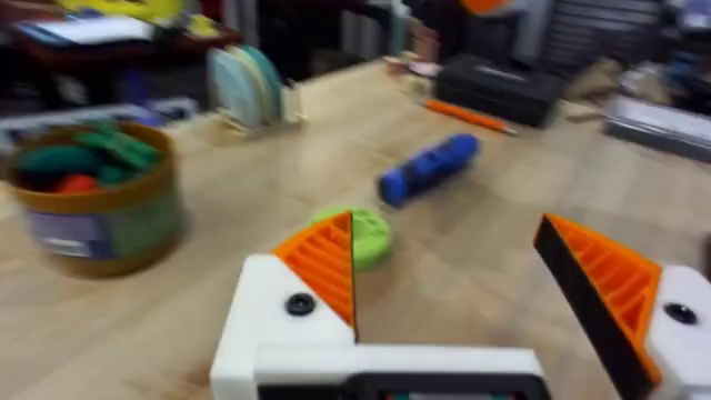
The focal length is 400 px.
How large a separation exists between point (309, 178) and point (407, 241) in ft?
0.561

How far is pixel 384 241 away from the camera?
0.422 meters

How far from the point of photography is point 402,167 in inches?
20.46

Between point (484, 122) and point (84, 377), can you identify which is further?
point (484, 122)

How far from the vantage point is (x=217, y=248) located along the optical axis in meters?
0.422

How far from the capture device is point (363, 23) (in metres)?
2.623

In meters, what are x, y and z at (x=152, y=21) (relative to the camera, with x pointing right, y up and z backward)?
(-0.694, 0.635, -1.407)

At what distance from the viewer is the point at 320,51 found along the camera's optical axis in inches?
97.52

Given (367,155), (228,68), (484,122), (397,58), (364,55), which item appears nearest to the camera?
(228,68)

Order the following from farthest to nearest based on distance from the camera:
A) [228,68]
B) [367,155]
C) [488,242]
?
[367,155]
[228,68]
[488,242]

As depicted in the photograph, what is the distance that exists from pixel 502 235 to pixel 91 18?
1.556 m

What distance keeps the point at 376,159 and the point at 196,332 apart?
1.184 feet

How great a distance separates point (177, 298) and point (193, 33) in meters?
1.380

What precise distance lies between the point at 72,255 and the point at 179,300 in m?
0.100

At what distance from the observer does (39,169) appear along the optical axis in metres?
0.368

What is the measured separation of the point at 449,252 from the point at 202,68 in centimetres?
155.4

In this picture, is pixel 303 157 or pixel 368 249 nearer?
pixel 368 249

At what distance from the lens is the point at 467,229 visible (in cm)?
48.4

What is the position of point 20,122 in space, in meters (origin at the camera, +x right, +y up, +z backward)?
(-1.080, 0.265, -1.317)

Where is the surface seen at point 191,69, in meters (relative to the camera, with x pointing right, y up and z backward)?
(-0.654, 0.548, -1.647)

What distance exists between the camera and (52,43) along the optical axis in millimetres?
1182

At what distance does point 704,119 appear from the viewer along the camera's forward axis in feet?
2.572

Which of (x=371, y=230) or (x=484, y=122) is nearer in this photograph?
(x=371, y=230)
